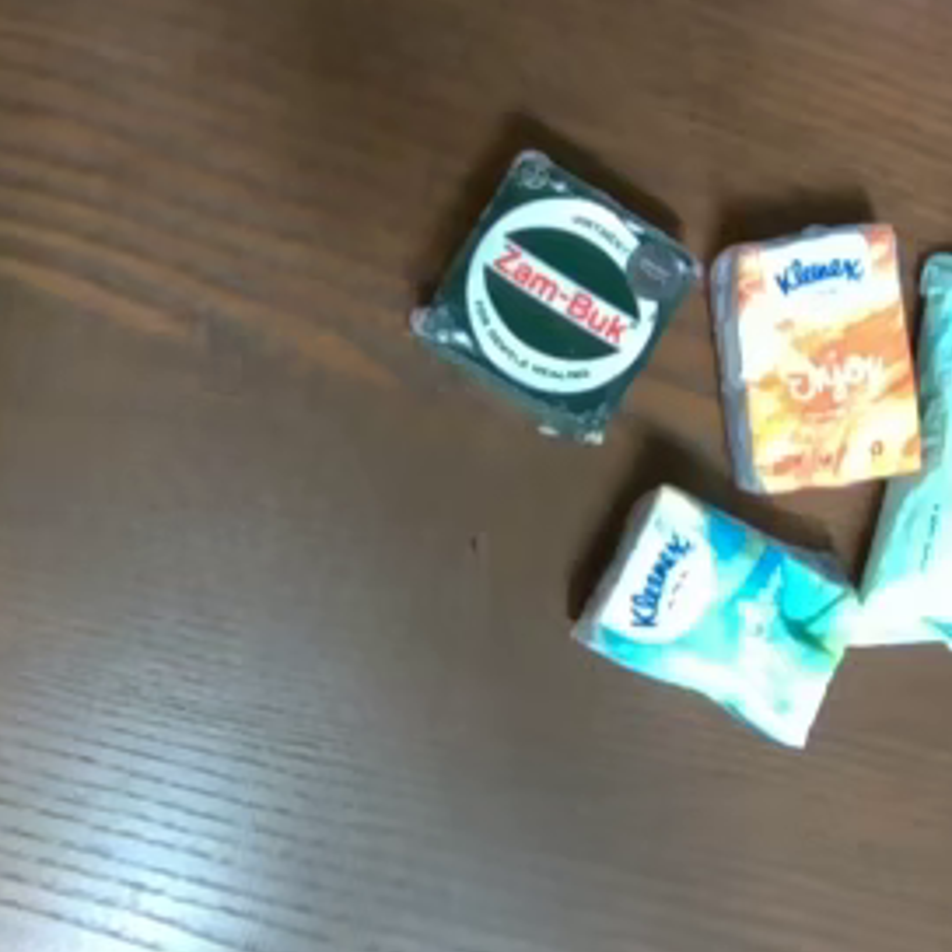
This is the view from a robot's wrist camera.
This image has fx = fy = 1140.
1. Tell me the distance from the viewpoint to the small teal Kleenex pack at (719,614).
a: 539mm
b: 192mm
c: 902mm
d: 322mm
d
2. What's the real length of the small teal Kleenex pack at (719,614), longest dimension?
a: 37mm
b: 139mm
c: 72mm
c
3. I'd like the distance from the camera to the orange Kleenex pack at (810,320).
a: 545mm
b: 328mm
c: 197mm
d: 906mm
b
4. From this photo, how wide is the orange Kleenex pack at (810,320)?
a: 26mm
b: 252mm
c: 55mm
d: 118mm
c
